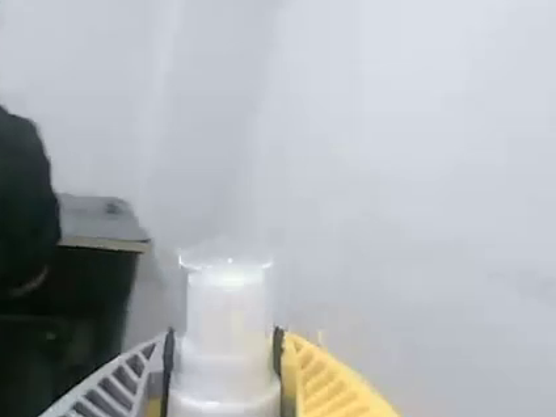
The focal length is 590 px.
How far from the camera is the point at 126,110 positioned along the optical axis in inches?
69.28

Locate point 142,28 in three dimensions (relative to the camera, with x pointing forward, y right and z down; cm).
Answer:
(169.4, -38.3, -50.7)

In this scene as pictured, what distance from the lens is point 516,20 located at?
875 mm

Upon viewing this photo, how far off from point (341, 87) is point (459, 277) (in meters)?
0.48

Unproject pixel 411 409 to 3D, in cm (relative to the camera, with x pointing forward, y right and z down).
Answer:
(101.9, 22.8, 34.6)

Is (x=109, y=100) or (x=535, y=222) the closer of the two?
(x=535, y=222)

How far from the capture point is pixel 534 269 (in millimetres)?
834

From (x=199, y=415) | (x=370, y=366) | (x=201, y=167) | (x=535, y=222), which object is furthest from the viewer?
(x=201, y=167)

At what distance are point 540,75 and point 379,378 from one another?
0.58 meters

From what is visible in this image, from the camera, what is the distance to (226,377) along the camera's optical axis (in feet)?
0.40

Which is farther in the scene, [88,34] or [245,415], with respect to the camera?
[88,34]

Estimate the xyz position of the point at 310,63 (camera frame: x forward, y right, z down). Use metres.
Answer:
(1.333, 0.070, -0.318)

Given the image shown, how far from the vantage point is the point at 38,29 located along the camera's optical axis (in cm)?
164.2

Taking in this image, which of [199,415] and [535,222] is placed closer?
[199,415]

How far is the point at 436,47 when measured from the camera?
1.01 meters

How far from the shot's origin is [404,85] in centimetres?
107.1

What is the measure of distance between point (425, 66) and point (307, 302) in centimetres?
55.1

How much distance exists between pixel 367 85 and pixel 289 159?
29.6 cm

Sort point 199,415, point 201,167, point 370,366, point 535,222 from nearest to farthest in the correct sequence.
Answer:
point 199,415 < point 535,222 < point 370,366 < point 201,167

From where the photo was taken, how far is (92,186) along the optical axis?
1808 mm

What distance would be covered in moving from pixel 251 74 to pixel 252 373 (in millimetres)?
1463

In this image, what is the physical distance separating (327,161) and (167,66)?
0.71 m

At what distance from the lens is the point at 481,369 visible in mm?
900
